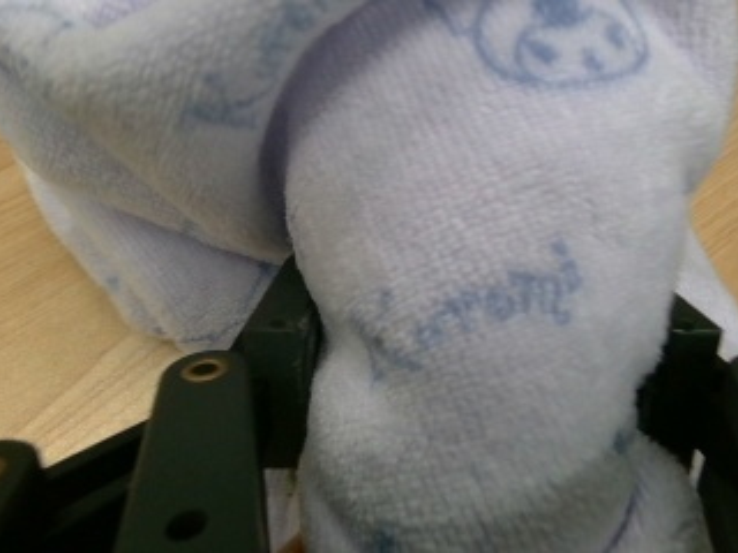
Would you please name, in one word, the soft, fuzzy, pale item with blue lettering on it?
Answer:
towel
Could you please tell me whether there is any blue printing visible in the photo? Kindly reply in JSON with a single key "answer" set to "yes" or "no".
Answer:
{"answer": "yes"}
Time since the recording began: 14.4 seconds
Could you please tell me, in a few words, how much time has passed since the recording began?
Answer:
14.4 seconds
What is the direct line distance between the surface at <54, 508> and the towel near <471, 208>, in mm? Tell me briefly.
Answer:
Straight line: 62 millimeters.
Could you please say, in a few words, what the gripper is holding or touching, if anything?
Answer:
a pale printed towel
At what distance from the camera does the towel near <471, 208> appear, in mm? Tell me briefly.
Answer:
About 59 millimeters from the camera.
